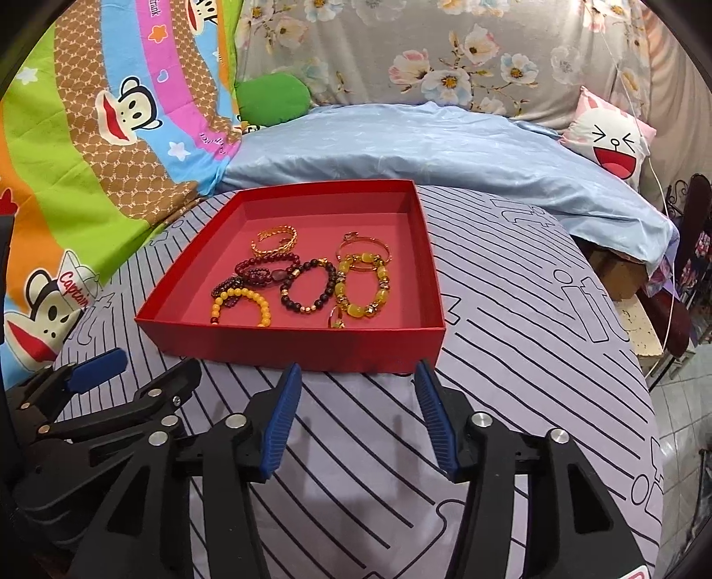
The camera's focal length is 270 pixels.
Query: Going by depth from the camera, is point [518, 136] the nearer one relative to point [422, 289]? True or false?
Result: False.
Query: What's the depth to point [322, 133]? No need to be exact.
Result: 65 cm.
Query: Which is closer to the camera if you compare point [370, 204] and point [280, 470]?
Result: Point [280, 470].
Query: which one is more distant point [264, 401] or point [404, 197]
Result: Point [404, 197].
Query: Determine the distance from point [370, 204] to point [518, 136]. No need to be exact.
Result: 78 cm.
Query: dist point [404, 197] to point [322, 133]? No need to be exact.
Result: 47 cm.
